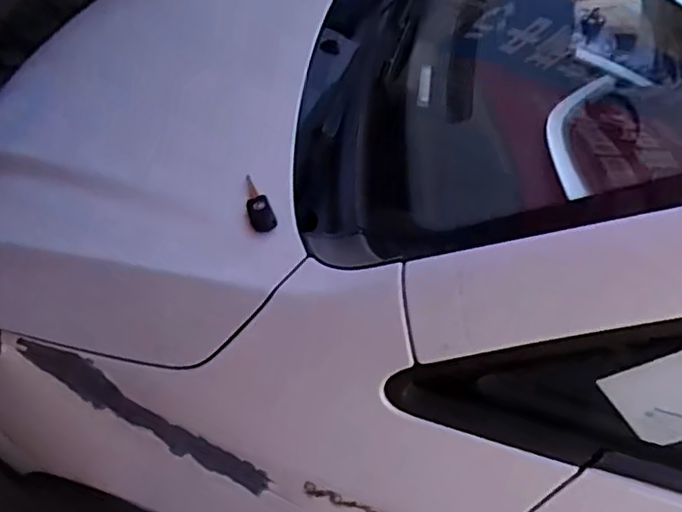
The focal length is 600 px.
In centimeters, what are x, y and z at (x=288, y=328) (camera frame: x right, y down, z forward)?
(-5.9, 8.0, 66.2)

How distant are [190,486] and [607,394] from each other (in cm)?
63.6

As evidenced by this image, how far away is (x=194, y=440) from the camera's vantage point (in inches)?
28.65

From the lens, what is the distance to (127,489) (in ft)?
3.050

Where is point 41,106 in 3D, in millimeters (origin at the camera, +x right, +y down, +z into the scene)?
(-513, -257, 1008)

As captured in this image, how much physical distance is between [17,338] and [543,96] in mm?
787

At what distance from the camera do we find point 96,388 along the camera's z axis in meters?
0.758

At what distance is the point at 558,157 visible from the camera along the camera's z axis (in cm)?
75.4

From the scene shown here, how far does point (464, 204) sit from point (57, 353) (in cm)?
53.2

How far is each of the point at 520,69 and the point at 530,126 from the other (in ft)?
0.431

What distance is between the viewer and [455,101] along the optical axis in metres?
0.811

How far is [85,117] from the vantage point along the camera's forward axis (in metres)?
1.119

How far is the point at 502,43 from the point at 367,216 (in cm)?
41.1

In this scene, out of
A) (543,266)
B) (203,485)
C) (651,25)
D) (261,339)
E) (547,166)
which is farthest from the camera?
(651,25)

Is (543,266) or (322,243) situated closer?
(543,266)

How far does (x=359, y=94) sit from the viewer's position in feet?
2.642

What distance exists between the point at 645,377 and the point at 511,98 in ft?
1.469

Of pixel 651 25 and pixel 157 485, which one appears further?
pixel 651 25

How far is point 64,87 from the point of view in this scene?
1048 mm

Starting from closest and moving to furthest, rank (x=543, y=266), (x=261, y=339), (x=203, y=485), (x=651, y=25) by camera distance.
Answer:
(x=543, y=266) → (x=261, y=339) → (x=203, y=485) → (x=651, y=25)

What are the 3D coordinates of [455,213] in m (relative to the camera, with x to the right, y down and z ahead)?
(0.125, -0.047, 0.668)

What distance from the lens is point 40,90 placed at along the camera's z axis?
993 millimetres

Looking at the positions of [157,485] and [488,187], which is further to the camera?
[157,485]
